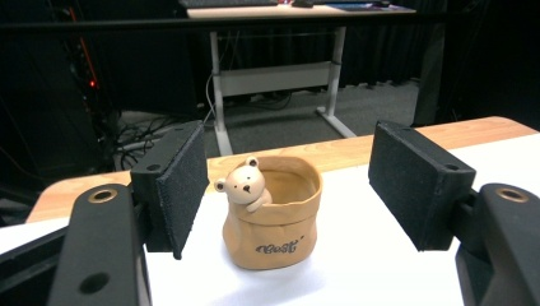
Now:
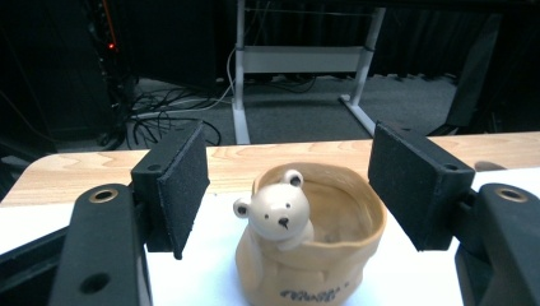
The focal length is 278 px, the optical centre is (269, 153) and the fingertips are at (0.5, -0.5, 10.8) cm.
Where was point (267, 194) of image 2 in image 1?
[235, 174]
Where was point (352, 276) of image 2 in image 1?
[305, 230]
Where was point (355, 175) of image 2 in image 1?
[304, 161]
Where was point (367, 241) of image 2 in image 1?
[308, 199]
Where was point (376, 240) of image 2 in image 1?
[315, 198]
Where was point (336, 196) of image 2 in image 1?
[293, 180]
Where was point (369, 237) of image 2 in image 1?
[311, 197]
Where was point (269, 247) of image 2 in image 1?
[242, 212]
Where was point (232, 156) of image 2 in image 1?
[215, 166]
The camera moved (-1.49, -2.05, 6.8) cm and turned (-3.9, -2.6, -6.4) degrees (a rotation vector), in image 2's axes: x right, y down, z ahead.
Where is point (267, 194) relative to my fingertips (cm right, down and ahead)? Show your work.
Match in image 1: (235, 174)
Lens distortion: small
With the camera's turn undone = (235, 174) rotated by (3.9, 2.6, 6.4) degrees = (247, 152)
Parallax in y = 152 - 194 = -42 px
Pixels from centre = 152 - 153 = -1 px
Depth = (focal length · move down - pixels from centre · move ahead) / parallax = (278 · (-2.05) - (-1) · 6.8) / (-42) = (-569.9 - (-6.8)) / (-42) = -563.1 / (-42) = 13.4 cm
Right of the camera = (x - centre x) · depth / focal length = (267 - 269) · 13.4 / 278 = -0.1 cm
Down from the camera = (y - centre y) · depth / focal length = (194 - 153) · 13.4 / 278 = 2.0 cm
From the fingertips = (right, down, depth) - fingertips = (-0.1, 2.0, 13.4) - (0.5, -0.5, 10.8) = (-0.6, 2.5, 2.6) cm
Between the fingers? no
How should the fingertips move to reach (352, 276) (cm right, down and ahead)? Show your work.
Match in image 1: (305, 230)
Lens distortion: small
With the camera's turn undone = (305, 230) rotated by (3.9, 2.6, 6.4) degrees = (309, 215)
Parallax in y = 215 - 276 = -61 px
Pixels from centre = 215 - 153 = 62 px
Depth = (focal length · move down - pixels from centre · move ahead) / parallax = (278 · (-2.05) - 62 · 6.8) / (-61) = (-569.9 - 421.6) / (-61) = -991.5 / (-61) = 16.3 cm
Right of the camera = (x - centre x) · depth / focal length = (352 - 269) · 16.3 / 278 = 4.9 cm
Down from the camera = (y - centre y) · depth / focal length = (276 - 153) · 16.3 / 278 = 7.2 cm
From the fingertips = (right, down, depth) - fingertips = (4.9, 7.2, 16.3) - (0.5, -0.5, 10.8) = (4.4, 7.7, 5.5) cm
Between the fingers? no
